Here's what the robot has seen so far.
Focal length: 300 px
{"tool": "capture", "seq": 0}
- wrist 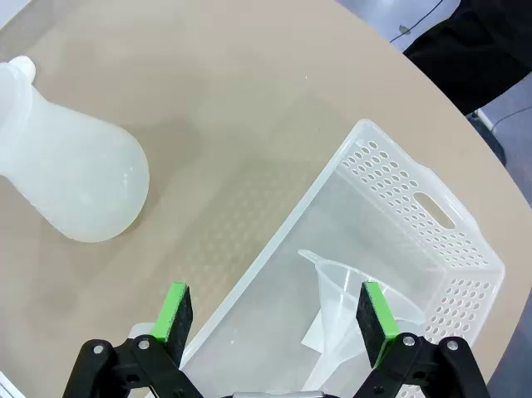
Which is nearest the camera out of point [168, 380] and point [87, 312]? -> point [168, 380]
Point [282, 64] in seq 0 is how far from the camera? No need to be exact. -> 289 millimeters
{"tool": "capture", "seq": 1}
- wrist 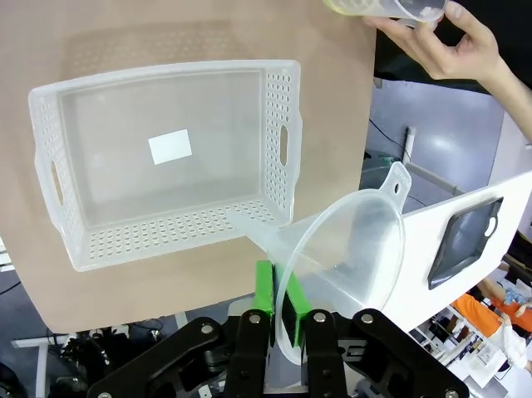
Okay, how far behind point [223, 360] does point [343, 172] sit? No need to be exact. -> 412 millimeters
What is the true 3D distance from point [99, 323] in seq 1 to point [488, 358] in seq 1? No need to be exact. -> 3647 millimeters
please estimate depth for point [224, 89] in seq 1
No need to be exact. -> 360 millimeters
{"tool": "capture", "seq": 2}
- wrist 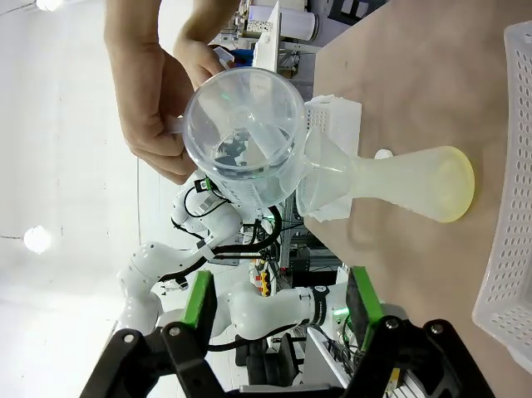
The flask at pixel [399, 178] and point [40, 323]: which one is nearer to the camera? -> the flask at pixel [399, 178]
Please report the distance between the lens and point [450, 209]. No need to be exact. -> 335 millimeters
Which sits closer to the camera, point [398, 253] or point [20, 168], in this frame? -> point [398, 253]
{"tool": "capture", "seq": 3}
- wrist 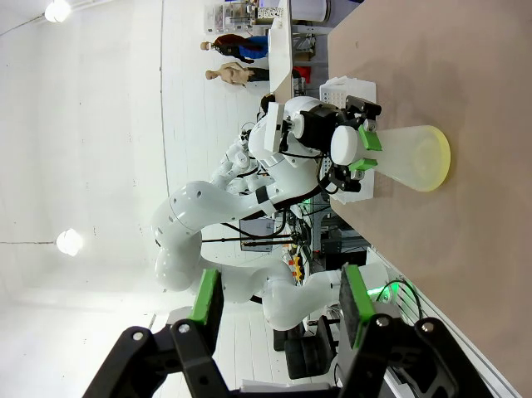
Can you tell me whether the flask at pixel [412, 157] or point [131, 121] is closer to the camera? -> the flask at pixel [412, 157]
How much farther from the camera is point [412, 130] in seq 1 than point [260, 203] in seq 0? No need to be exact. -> 1470 millimeters
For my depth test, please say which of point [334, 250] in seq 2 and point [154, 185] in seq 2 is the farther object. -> point [154, 185] in seq 2
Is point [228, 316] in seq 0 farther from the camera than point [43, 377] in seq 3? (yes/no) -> no
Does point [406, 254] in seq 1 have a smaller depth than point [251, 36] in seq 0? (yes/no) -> no
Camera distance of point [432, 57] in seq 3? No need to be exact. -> 390 millimeters
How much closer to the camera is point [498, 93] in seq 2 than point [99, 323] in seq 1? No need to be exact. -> 155 millimeters
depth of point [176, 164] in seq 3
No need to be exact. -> 3707 millimeters
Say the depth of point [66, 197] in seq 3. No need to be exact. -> 3542 millimeters
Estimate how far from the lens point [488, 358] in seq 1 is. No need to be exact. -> 2345 millimeters
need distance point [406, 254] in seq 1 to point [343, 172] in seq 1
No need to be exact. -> 369 millimeters
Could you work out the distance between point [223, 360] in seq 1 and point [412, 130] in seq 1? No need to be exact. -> 1965 millimeters
